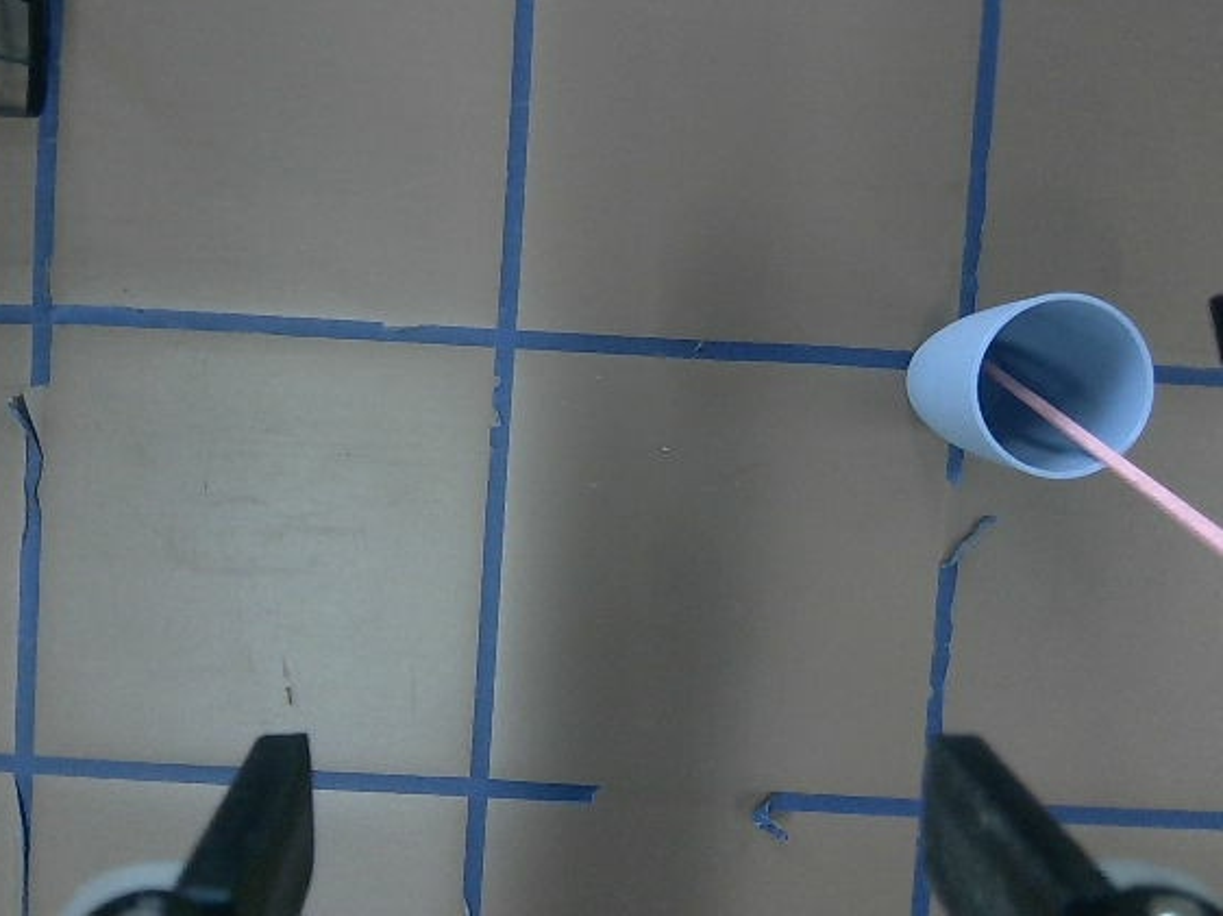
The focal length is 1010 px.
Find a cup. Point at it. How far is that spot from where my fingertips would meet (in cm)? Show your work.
Where the fingertips would meet: pixel (610, 758), depth ≈ 16.0 cm
Cup: pixel (1065, 344), depth ≈ 47.1 cm
Forward = object depth - fingertip depth = 47.1 - 16.0 = 31.1 cm
Right of the fingertips ≈ 23.6 cm
Down from the fingertips ≈ -8.1 cm
Total distance = √(forward² + right² + down²) = √(31.1² + 23.6² + (-8.1)²) = 39.9 cm
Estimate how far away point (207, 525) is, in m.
0.529
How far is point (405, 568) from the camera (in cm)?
53.2
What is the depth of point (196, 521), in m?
0.529
